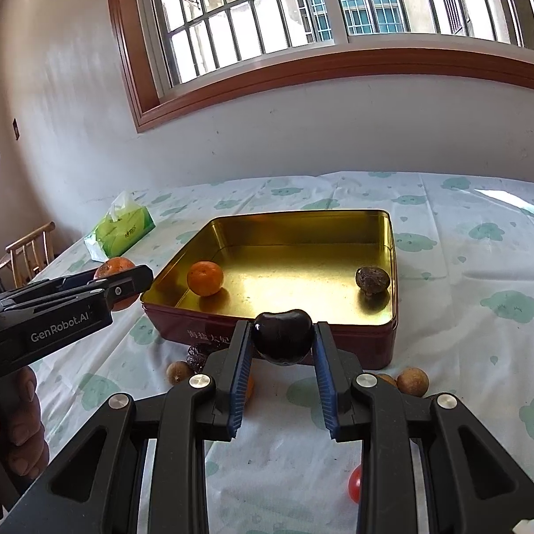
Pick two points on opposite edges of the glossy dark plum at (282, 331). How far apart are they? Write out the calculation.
True size ≈ 2.3 cm
Endpoints: (280, 312), (286, 364)
Apparent size = √((286 − 280)² + (364 − 312)²) = 52 px
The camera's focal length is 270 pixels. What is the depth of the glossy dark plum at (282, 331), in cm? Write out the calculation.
Distance from the camera = focal length × true size ÷ apparent size = 270 × 2.3 ÷ 52 = 11.9 cm
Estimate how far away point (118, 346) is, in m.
0.259
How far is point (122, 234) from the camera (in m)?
0.452
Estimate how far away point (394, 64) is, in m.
0.459
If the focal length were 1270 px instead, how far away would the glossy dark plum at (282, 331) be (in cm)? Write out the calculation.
Distance from the camera = focal length × true size ÷ apparent size = 1270 × 2.3 ÷ 52 = 56.2 cm
